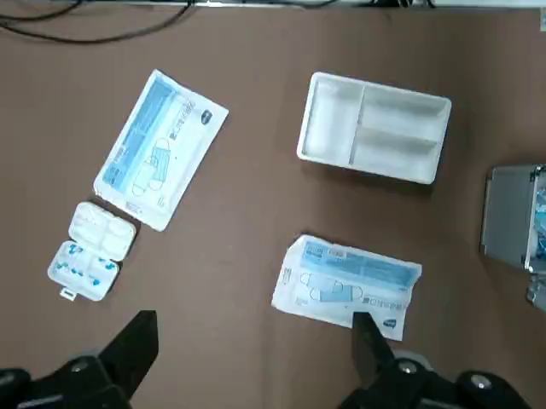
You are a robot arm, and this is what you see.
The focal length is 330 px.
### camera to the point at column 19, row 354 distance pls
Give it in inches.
Roughly 24.3 inches

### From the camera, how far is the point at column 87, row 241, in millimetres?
Roughly 588 millimetres

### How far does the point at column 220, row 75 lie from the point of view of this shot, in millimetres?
Roughly 574 millimetres

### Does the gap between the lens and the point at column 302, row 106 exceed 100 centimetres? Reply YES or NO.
NO

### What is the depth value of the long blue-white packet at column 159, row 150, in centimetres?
Roughly 57.4 centimetres

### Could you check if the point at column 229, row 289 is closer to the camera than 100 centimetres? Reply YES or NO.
YES

